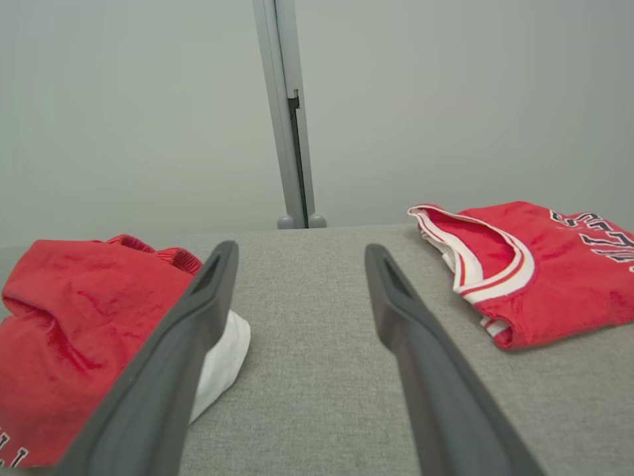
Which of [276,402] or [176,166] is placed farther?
[176,166]

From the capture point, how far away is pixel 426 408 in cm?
6.2

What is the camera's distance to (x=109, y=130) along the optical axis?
2.144 feet

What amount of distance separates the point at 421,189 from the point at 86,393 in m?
0.631

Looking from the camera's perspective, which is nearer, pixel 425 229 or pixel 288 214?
pixel 425 229

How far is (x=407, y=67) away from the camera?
0.555 m

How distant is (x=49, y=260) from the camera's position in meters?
0.203

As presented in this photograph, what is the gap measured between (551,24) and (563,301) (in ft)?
1.680

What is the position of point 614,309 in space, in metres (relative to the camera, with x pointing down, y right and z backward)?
(0.052, 0.215, -0.233)

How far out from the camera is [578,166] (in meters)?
0.616

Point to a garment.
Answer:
[76, 330]

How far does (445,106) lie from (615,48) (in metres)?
0.277

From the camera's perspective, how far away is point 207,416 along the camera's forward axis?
19.8cm

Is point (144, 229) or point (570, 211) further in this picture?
point (144, 229)

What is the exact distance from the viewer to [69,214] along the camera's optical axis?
2.536 ft

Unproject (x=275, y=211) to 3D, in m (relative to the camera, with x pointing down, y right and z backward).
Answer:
(-0.061, -0.092, -0.720)

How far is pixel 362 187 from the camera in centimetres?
67.5

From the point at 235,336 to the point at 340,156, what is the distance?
49.2cm
